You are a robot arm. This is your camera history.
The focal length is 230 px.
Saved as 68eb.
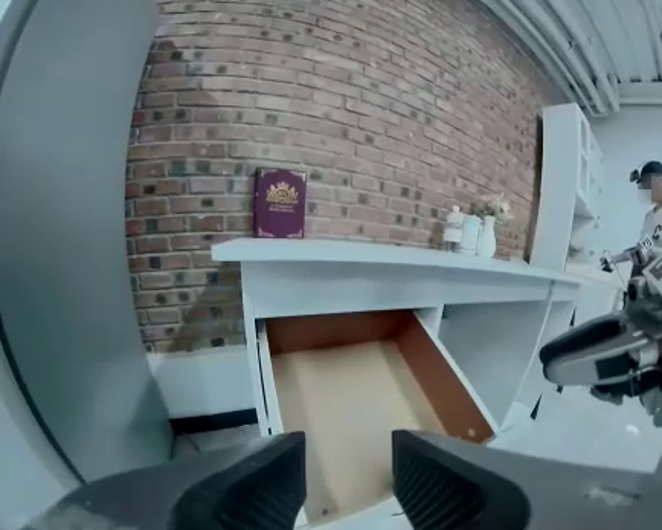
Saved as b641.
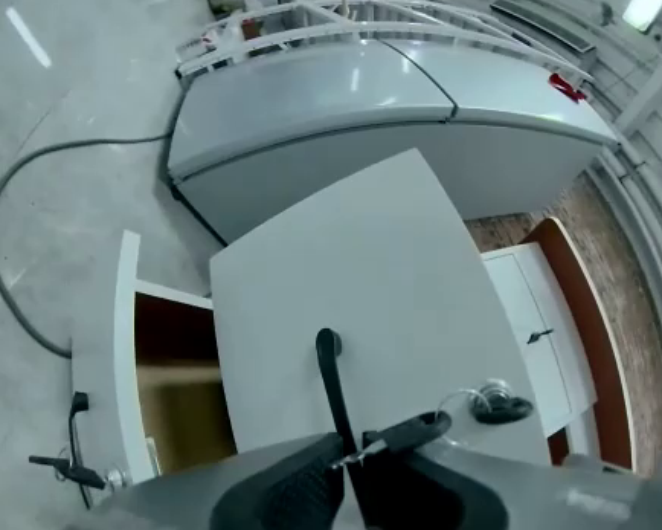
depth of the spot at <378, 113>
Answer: 464 millimeters or so.
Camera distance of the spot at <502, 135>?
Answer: Roughly 534 millimeters.
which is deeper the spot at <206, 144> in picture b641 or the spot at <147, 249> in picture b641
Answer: That would be the spot at <206, 144> in picture b641.
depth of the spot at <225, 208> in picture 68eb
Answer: The depth is 715 millimeters.
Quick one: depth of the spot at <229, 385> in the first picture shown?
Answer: Looks like 750 millimeters.
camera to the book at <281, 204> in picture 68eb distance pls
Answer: Depth: 731 millimeters.
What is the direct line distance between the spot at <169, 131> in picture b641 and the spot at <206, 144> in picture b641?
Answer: roughly 197 millimeters
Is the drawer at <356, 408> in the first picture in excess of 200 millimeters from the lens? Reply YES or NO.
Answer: YES
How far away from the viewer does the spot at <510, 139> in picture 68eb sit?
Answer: That's 1135 millimeters.
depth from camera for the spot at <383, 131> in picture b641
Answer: I'd say 504 millimeters.
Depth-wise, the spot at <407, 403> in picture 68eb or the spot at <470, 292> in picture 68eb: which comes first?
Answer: The spot at <407, 403> in picture 68eb sits closer.
